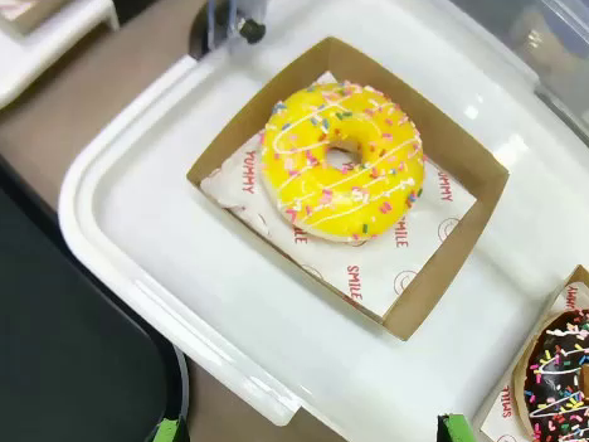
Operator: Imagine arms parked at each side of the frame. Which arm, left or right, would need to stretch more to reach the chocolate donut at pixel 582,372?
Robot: Left.
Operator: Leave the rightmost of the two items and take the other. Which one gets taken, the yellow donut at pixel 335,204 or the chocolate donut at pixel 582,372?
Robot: The yellow donut.
